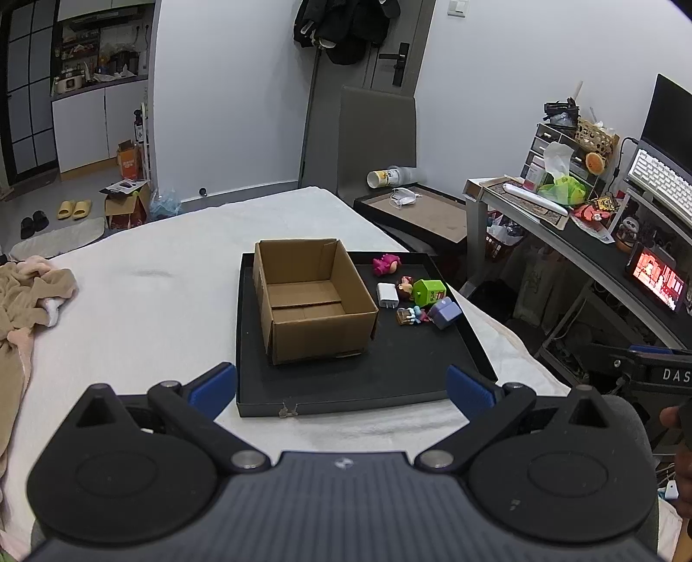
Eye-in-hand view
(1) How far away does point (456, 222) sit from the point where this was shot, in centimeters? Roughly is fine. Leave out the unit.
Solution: 103
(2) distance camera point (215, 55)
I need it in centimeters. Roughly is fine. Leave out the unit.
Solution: 121
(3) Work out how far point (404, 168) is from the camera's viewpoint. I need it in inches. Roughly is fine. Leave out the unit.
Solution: 45
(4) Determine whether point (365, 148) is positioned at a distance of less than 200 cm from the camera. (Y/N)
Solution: Y
